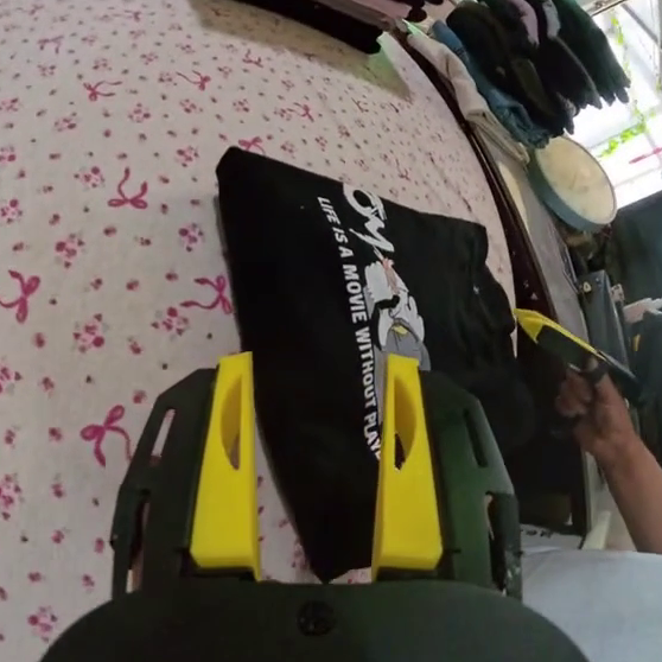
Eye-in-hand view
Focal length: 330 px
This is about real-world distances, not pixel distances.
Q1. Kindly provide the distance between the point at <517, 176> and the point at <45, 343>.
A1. ~121.9 centimeters

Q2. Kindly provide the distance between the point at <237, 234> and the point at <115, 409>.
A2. ~15.8 centimeters

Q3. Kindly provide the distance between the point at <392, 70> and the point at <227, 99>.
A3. ~56.7 centimeters

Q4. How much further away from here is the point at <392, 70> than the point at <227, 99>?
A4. ~34.2 centimeters

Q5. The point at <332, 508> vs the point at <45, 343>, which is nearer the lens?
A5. the point at <45, 343>

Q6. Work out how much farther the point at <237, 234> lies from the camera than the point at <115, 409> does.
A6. ~5.8 centimeters

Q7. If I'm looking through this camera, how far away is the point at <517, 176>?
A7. ~93.5 centimeters

